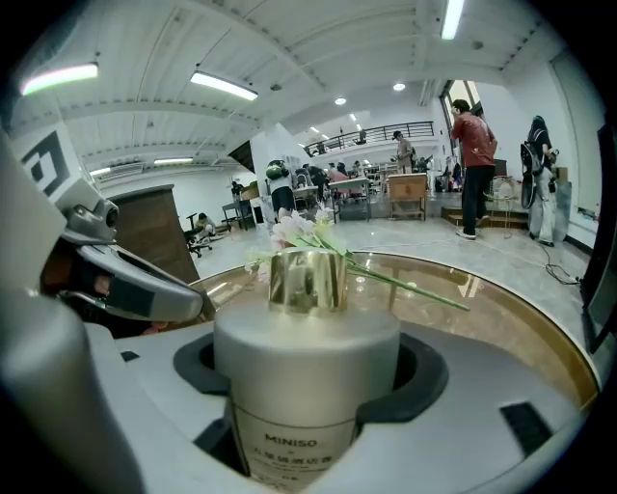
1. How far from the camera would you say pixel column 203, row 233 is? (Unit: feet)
about 10.6 feet
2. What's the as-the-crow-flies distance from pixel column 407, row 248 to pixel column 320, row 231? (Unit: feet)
about 4.4 feet
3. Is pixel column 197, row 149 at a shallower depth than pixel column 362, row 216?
no
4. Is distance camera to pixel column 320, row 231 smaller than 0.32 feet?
no
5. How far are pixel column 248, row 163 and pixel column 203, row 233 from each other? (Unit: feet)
about 10.1 feet
